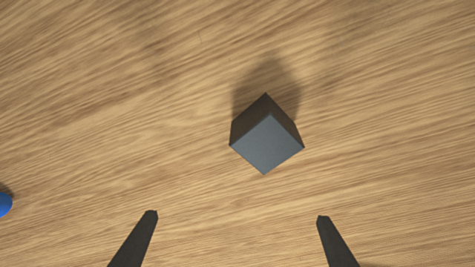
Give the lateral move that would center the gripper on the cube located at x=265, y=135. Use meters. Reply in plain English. The side offset from the fingertips to the cube located at x=265, y=135 works out to 0.017m right.
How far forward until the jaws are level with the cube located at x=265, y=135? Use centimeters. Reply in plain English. The axial distance from the jaws to the cube located at x=265, y=135 is 2.9cm.
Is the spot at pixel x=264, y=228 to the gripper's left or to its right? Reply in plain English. Relative to the gripper, the spot at pixel x=264, y=228 is on the right.
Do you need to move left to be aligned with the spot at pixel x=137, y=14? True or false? True
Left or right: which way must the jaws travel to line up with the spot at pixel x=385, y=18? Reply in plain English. To grasp the spot at pixel x=385, y=18, the jaws have to slide right.
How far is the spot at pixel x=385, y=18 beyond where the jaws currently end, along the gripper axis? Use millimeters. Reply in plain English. Depth-wise, along the approach, the spot at pixel x=385, y=18 lies in front of the fingers by 61mm.
